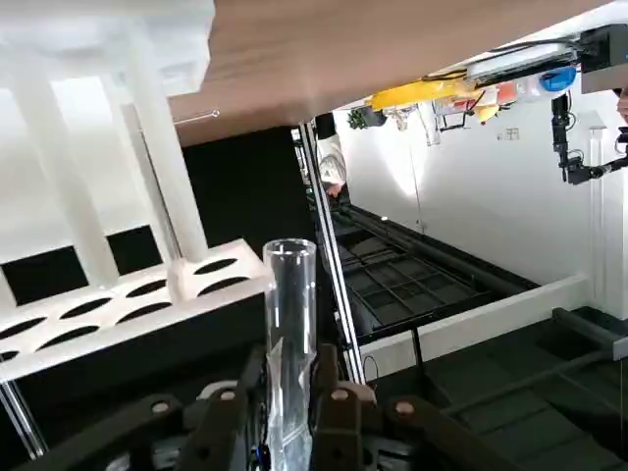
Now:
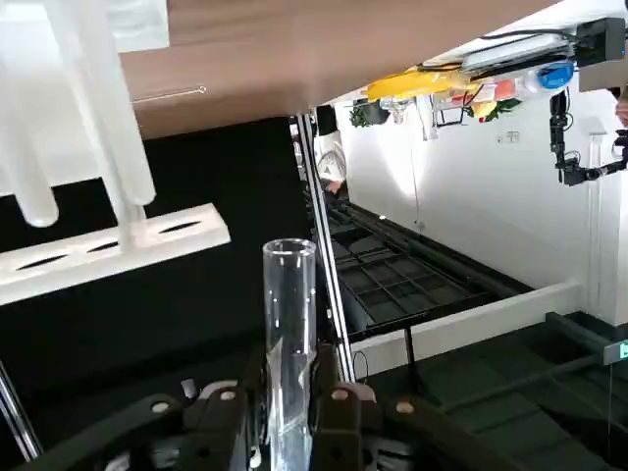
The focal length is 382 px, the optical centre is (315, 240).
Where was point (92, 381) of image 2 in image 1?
[105, 394]
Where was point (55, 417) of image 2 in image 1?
[69, 432]
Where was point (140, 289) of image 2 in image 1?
hidden
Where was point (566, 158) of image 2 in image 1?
[570, 157]
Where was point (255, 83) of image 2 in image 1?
[266, 103]
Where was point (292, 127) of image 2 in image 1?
[294, 131]
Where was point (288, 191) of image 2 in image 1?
[292, 195]
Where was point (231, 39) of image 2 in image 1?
[252, 73]
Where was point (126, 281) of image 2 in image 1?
hidden
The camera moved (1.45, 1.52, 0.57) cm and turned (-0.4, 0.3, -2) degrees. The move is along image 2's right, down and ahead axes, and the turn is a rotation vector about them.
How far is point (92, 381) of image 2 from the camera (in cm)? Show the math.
In image 1: (105, 394)
Lens distortion: small
Corrected for the turn = (105, 394) rotated by (0.4, -0.3, 2) degrees = (98, 384)
Parallax in x = 98 − 92 = 6 px, too small to triangulate
Estimated depth ≈ 131.5 cm
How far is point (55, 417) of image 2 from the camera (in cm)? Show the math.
In image 1: (69, 432)
Lens distortion: small
Corrected for the turn = (69, 432) rotated by (0.4, -0.3, 2) degrees = (60, 421)
Parallax in x = 60 − 55 = 5 px, too small to triangulate
Estimated depth ≈ 130.6 cm
